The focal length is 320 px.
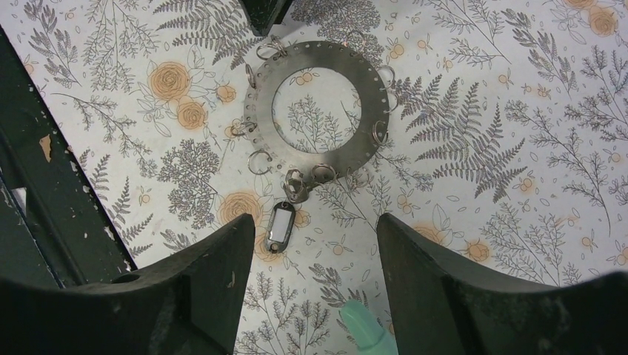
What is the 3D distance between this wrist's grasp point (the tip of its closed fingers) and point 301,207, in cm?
15.5

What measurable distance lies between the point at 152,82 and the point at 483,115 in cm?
32.7

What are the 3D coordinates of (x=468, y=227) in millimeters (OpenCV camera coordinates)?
(144, 44, 304)

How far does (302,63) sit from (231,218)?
0.165 meters

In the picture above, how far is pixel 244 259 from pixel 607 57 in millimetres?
410

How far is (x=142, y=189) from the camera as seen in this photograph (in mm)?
302

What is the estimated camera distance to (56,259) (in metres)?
0.292

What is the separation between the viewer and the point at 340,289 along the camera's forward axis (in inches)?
11.69

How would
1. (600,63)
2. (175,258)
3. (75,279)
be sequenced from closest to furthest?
(175,258) < (75,279) < (600,63)

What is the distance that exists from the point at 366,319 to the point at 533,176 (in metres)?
0.214

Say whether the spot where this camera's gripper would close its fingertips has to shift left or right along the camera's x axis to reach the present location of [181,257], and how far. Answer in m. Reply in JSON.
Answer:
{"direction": "left", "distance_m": 0.039}

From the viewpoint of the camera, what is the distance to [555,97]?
31.8cm

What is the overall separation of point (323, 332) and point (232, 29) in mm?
305

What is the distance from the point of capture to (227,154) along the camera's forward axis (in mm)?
306

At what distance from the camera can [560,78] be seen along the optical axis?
0.320 meters

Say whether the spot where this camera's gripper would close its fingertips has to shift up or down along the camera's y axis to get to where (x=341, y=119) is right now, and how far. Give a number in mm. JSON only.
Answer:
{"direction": "up", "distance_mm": 78}

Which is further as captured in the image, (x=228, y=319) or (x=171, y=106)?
(x=171, y=106)

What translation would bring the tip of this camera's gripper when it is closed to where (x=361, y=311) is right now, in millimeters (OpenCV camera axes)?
(37, 90, 116)

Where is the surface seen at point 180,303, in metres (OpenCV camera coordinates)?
(-0.031, 0.027, 0.071)

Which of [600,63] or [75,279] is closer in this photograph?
[75,279]

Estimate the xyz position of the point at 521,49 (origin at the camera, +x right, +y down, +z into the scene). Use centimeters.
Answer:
(20.8, -13.4, 32.2)

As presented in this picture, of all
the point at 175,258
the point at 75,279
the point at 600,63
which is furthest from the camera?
the point at 600,63

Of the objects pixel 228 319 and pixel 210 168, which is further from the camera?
pixel 210 168

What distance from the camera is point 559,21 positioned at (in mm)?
325

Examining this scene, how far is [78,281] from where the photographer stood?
0.292m

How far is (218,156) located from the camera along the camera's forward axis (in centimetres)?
30.6

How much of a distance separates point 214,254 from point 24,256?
0.311 metres
